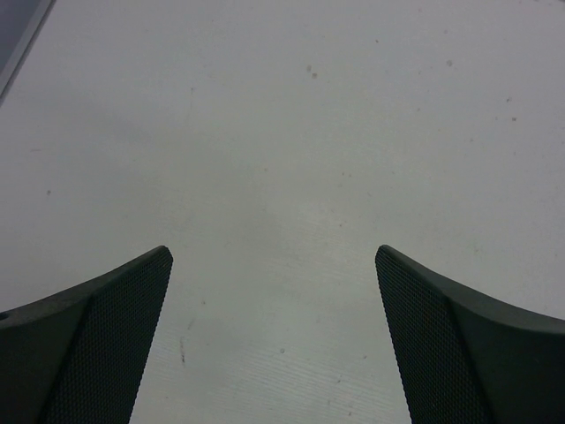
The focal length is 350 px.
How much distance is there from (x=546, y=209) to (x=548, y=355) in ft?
1.47

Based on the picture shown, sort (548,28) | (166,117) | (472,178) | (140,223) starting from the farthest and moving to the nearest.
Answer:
(548,28) > (472,178) > (166,117) > (140,223)

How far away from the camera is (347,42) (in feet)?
1.39

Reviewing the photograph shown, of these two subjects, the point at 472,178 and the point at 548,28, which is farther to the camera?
the point at 548,28

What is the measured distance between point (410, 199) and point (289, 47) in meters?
0.23

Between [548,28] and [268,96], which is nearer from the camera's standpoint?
[268,96]

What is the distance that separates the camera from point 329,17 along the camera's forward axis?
42.7cm

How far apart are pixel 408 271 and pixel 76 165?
14.06 inches

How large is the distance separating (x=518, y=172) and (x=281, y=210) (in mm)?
299

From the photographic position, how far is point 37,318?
0.07 m

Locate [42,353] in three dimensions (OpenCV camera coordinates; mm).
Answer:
(-52, 29, 72)

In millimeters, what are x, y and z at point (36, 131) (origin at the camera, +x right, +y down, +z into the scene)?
(-262, -87, 354)

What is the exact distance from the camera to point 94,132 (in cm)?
36.2

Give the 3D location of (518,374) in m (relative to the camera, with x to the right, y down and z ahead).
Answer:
(0.044, 0.031, 0.065)

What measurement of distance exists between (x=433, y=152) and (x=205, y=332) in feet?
1.07

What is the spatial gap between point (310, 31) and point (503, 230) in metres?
0.33

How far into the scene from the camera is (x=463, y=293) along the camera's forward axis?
0.10 meters

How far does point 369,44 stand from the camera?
42.7 centimetres

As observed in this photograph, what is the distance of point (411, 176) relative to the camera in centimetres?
40.0

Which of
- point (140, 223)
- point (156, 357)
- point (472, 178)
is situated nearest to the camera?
point (156, 357)

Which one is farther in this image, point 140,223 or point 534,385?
point 140,223

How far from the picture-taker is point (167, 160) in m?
0.37

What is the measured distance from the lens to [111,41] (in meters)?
0.38
